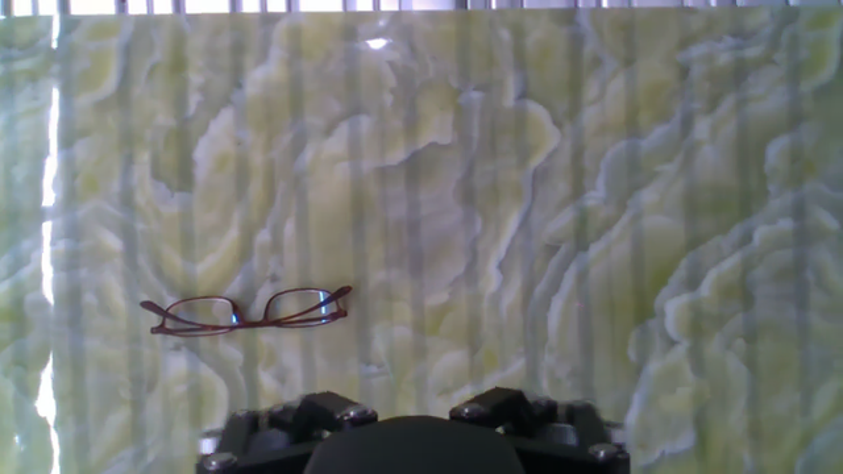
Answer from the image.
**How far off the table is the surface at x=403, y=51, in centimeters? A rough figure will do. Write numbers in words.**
zero centimetres

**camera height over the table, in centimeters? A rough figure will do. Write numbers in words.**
forty-two centimetres

